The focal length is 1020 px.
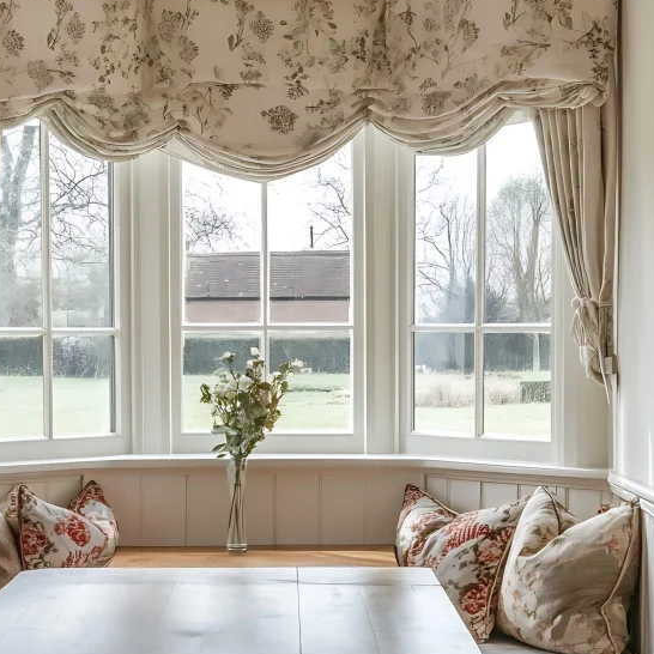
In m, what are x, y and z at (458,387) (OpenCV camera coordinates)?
(0.49, 0.23, 3.87)

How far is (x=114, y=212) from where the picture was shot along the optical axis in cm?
394

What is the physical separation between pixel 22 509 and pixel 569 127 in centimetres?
228

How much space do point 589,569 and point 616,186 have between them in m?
1.24

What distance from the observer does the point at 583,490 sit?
3.53 meters

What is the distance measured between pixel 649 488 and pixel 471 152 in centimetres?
146

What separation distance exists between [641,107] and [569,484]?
127 centimetres

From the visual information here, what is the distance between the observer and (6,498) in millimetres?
3615

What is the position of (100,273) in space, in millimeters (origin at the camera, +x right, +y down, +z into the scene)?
(-881, -207, 3926)

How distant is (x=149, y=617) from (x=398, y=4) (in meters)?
2.38

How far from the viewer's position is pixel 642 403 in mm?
3120

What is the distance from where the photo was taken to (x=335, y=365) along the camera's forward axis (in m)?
4.01

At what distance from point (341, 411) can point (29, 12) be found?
6.08 ft

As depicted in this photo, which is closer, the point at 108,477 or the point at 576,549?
the point at 576,549

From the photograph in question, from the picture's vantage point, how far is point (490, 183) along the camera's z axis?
3.81m

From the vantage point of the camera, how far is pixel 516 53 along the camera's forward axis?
3.51 metres

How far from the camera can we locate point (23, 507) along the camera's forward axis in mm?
3477

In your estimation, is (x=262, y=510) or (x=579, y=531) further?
(x=262, y=510)

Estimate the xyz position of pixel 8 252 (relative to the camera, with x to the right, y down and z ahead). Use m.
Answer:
(-1.18, -0.28, 3.75)

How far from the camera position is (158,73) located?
12.4 feet
